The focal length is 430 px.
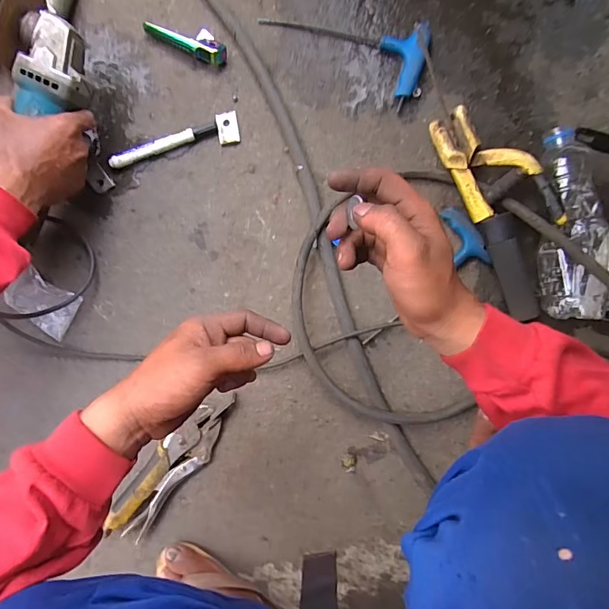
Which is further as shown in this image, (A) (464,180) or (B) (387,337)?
(B) (387,337)

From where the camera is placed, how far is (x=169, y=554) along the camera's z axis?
1.770ft

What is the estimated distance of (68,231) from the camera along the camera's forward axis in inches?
21.33

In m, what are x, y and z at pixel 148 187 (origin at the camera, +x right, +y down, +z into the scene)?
(-0.198, -0.148, 0.541)

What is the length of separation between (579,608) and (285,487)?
0.467 metres

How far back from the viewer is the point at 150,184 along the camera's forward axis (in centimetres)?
54.0

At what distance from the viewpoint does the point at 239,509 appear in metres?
0.562

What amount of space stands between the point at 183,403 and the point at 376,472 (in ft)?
1.091

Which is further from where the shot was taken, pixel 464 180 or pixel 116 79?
pixel 116 79

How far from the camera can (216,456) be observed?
55.5cm

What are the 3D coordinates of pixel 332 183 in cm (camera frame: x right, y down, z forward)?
(2.0, -8.8, 31.1)

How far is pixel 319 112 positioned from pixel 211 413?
0.393 metres

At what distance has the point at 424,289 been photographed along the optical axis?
278mm

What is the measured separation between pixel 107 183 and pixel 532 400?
523mm

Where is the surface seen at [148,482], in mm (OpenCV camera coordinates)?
(-195, 222, 532)

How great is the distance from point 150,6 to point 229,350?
46.8 centimetres

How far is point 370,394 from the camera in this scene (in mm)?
532

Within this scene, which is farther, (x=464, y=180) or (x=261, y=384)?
(x=261, y=384)

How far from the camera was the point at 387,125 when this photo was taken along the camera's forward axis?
509 millimetres

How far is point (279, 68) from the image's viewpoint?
0.510 m

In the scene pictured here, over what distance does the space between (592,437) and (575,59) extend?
19.30 inches
